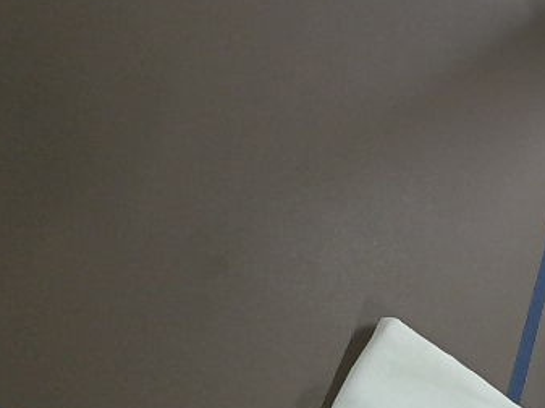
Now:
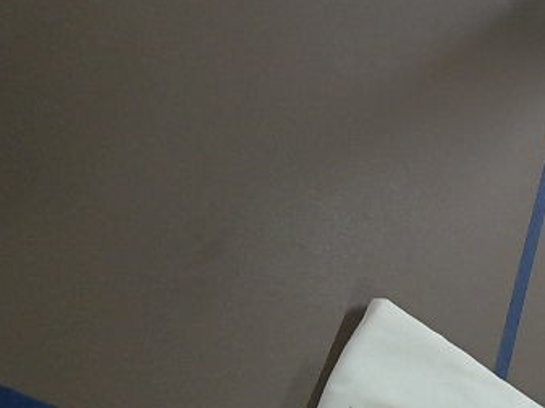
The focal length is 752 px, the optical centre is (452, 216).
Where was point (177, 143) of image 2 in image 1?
[182, 153]
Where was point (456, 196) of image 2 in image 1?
[472, 211]
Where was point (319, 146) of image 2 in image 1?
[330, 158]
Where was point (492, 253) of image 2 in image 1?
[507, 270]
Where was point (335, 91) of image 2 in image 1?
[348, 101]
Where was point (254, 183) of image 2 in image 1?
[262, 196]
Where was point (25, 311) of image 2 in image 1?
[18, 328]
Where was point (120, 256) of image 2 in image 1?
[119, 271]
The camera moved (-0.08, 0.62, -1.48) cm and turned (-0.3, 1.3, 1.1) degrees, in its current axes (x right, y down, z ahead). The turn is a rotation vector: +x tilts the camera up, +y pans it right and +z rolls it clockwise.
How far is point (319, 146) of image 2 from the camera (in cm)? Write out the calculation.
In image 1: (330, 158)
Lens distortion: small
Without the rotation = (330, 158) rotated by (0.3, -1.3, -1.1) degrees = (311, 156)
Disparity in y = 156 - 146 = 10 px
Pixels from centre = 156 - 216 = -60 px
Depth = (focal length * move down - pixels from centre * move ahead) / disparity = (752 * 0.62 - (-60) * (-1.48)) / 10 = (466.24 - 88.8) / 10 = 377.44 / 10 = 37.7 cm
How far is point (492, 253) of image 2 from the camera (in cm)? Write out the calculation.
In image 1: (507, 270)
Lens distortion: small
Without the rotation = (507, 270) rotated by (0.3, -1.3, -1.1) degrees = (491, 265)
Disparity in y = 265 - 253 = 12 px
Pixels from centre = 265 - 216 = 49 px
Depth = (focal length * move down - pixels from centre * move ahead) / disparity = (752 * 0.62 - 49 * (-1.48)) / 12 = (466.24 - (-72.52)) / 12 = 538.76 / 12 = 44.9 cm
